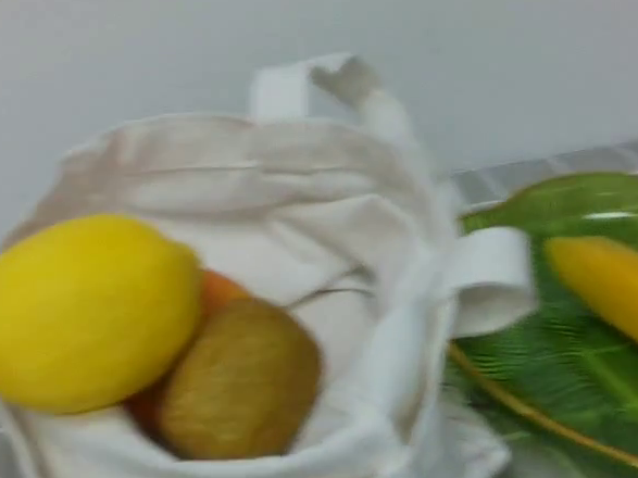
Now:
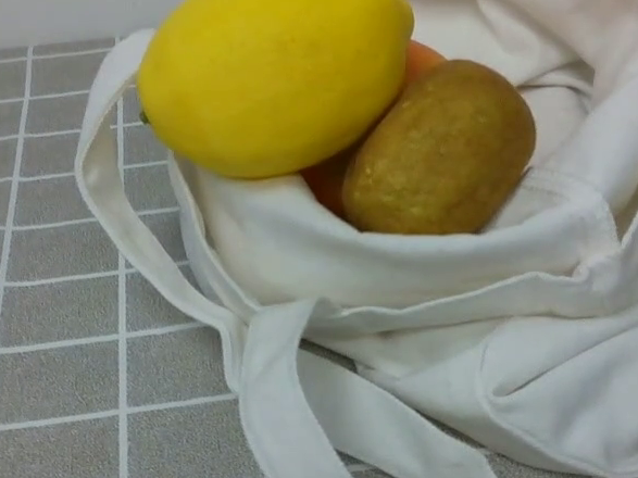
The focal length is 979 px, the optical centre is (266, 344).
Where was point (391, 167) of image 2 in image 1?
[199, 399]
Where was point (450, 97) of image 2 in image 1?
[249, 333]
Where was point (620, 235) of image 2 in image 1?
[406, 447]
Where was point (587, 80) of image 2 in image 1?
[371, 285]
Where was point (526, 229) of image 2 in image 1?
[325, 449]
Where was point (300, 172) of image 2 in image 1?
[120, 402]
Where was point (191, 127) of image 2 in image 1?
[15, 377]
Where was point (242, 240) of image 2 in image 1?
[73, 470]
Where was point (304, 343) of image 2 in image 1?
out of view
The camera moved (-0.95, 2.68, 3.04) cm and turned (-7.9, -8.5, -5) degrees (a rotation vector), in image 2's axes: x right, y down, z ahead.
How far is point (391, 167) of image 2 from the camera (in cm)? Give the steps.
In image 1: (199, 399)
Lens distortion: small
With the camera's turn undone = (199, 399) rotated by (7.9, 8.5, 5) degrees = (346, 264)
Parallax in y = 264 − 167 = 97 px
Pixels from centre = 264 − 344 = -80 px
Depth = (focal length × move down − pixels from centre × move ahead) / parallax = (979 × 2.68 − (-80) × 3.04) / 97 = (2623.72 − (-243.2)) / 97 = 2866.92 / 97 = 29.6 cm
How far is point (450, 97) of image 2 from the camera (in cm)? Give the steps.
In image 1: (249, 333)
Lens distortion: small
With the camera's turn undone = (249, 333) rotated by (7.9, 8.5, 5) degrees = (403, 201)
Parallax in y = 201 − 97 = 104 px
Pixels from centre = 201 − 344 = -143 px
Depth = (focal length × move down − pixels from centre × move ahead) / parallax = (979 × 2.68 − (-143) × 3.04) / 104 = (2623.72 − (-434.72)) / 104 = 3058.44 / 104 = 29.4 cm
